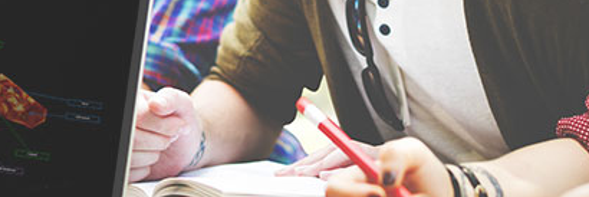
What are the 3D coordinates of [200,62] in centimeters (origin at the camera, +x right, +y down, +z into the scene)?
(-15, -6, 167)

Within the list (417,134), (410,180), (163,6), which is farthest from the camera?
(163,6)

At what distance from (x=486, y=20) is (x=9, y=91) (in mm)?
610

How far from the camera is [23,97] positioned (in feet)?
2.79

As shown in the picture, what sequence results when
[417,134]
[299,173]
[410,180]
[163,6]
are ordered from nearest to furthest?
[410,180], [299,173], [417,134], [163,6]

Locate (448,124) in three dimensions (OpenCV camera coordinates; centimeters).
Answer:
(21, 3, 137)

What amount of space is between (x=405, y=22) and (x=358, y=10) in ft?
0.23

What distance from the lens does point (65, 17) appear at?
2.81ft

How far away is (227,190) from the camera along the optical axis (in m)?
0.92

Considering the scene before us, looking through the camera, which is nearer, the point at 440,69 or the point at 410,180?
the point at 410,180

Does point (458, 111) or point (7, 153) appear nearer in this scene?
point (7, 153)

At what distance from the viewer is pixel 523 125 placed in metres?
1.26

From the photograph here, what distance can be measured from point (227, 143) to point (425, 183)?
0.59m

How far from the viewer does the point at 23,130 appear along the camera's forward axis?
840mm

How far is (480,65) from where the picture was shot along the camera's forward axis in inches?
49.5

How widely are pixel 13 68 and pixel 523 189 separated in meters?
0.45

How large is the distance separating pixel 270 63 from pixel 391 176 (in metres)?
0.71

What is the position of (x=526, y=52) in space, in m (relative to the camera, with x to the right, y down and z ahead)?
(0.27, -0.05, 1.21)

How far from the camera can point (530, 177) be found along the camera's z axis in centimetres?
91

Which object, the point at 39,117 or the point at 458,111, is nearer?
the point at 39,117

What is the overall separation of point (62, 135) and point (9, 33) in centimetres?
11

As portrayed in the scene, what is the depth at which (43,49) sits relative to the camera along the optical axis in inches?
33.6

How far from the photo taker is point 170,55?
1615mm
